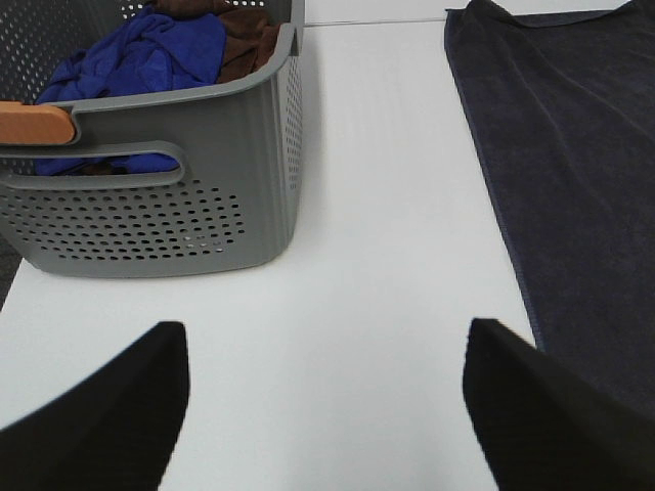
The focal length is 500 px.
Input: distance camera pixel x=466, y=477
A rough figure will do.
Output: Its depth is about 0.33 m.
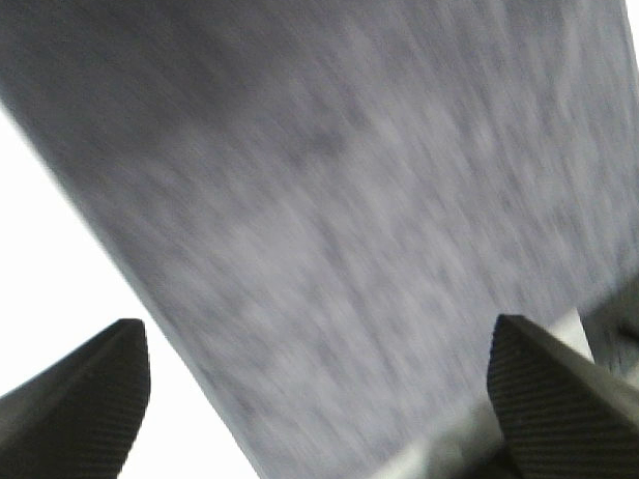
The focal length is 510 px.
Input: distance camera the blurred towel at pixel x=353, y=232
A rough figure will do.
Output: Its depth is about 0.28 m.
